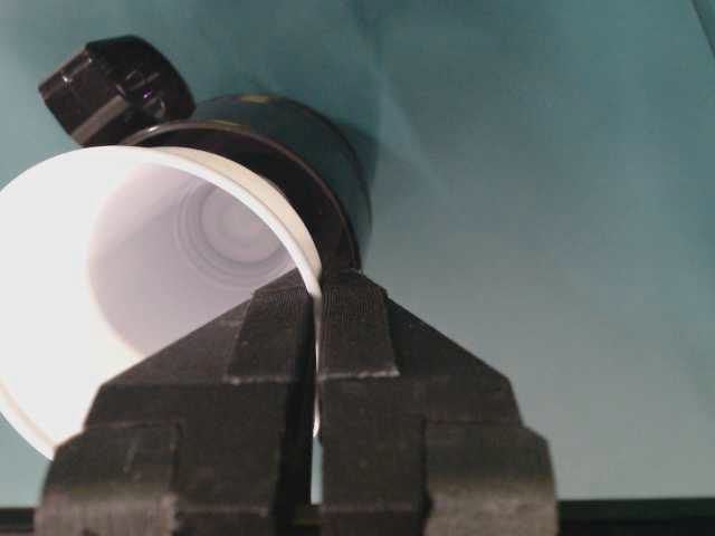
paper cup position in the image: [145, 279]
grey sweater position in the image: not in the image
